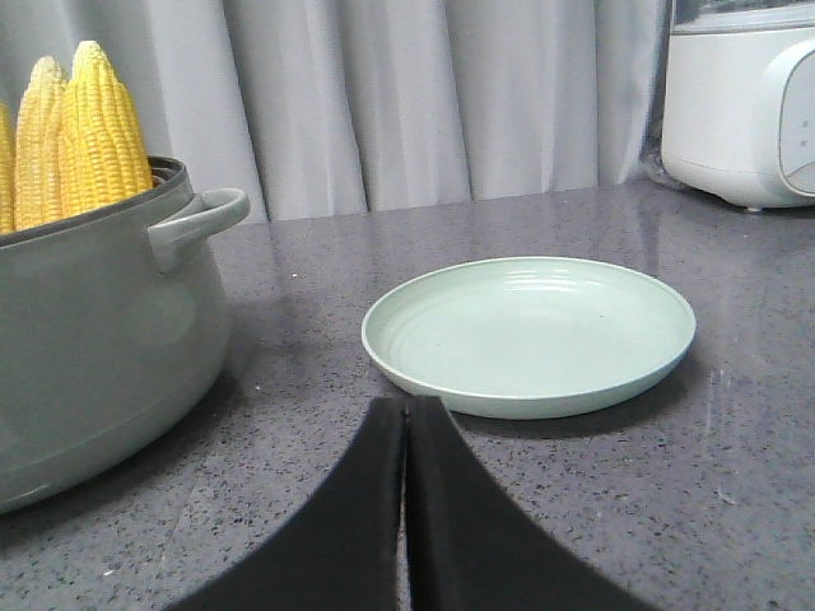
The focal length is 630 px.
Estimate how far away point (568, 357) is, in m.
0.382
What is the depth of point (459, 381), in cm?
37.1
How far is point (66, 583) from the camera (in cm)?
26.6
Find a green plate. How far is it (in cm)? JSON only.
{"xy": [530, 327], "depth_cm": 42.2}
